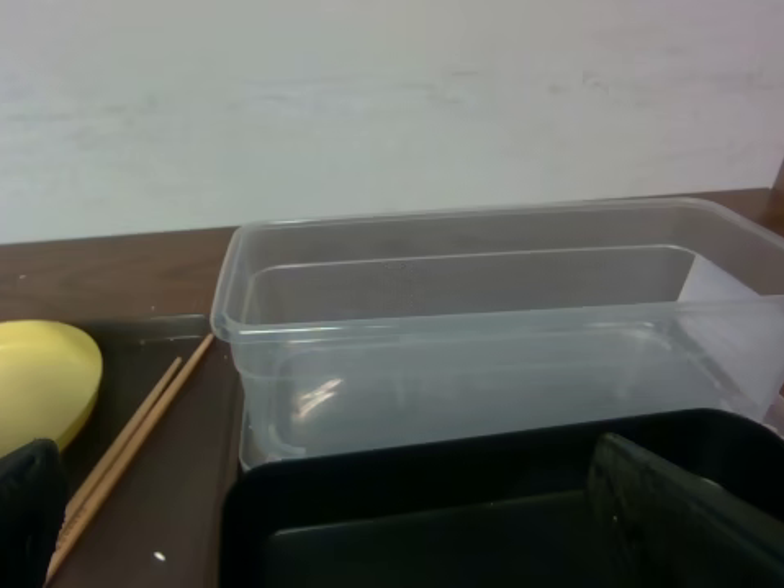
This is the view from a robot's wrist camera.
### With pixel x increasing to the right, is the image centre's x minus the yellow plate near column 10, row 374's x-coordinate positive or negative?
positive

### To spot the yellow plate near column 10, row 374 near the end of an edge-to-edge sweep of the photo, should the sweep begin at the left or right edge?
right

